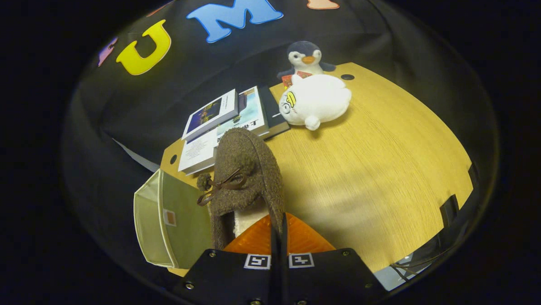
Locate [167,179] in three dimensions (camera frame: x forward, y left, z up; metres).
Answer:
(0.288, 0.245, -0.070)

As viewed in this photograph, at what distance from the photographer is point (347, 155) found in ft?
1.007

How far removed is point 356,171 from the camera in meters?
0.277

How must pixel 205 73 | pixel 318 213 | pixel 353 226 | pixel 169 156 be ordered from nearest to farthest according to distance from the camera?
pixel 353 226 → pixel 318 213 → pixel 205 73 → pixel 169 156

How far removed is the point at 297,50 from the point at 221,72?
1.337ft

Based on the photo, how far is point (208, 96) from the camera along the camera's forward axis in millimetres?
658

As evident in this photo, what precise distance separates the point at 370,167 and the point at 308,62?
35.6cm

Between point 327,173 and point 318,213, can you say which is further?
point 327,173

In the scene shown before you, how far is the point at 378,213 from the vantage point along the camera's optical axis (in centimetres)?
20.7

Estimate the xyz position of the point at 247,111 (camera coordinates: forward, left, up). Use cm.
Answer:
(43.6, 6.9, 14.2)

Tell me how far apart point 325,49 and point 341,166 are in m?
0.610

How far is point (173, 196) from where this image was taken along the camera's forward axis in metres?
0.275

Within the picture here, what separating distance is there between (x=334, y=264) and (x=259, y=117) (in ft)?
1.281

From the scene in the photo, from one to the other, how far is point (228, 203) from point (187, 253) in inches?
9.02

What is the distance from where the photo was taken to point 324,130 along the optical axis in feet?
1.229

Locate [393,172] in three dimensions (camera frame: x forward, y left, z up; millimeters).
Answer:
(235, -258, -46)

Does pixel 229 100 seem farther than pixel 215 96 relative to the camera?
No

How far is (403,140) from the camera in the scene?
0.255 metres

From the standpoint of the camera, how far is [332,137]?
1.156ft

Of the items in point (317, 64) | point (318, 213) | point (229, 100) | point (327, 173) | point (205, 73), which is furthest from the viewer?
point (205, 73)

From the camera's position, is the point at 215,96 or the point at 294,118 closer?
the point at 294,118

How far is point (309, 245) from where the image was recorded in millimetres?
81

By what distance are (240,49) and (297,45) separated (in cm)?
32.8
